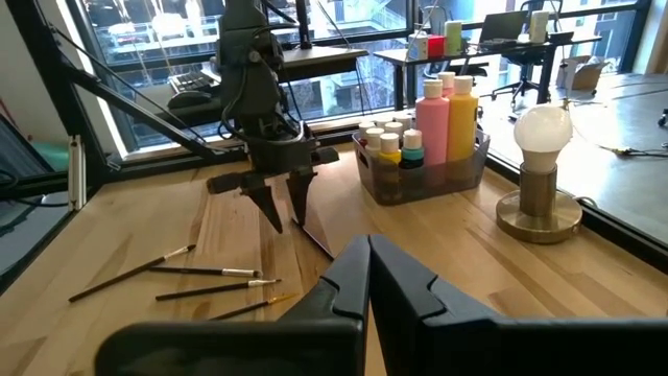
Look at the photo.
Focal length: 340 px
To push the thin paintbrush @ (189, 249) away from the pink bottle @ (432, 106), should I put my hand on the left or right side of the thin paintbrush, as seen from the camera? Right.
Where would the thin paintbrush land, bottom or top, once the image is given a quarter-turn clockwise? Top.
